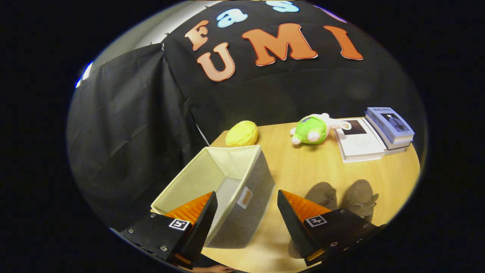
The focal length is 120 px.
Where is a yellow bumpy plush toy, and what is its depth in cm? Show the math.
Location: (241, 137)
Endpoints: (227, 134), (257, 132)
Size in the image = √((257 − 227)² + (134 − 132)²) = 30 px
Real size ≈ 13.8 cm
Depth = focal length × real size ÷ size in the image = 120 × 13.8 ÷ 30 = 55.2 cm
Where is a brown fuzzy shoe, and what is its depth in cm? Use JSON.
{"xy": [322, 195], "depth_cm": 25.3}
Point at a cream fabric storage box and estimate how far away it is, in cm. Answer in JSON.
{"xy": [228, 171], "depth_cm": 38.7}
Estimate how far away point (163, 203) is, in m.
0.211
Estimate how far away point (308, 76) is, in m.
0.489
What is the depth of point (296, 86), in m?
0.557
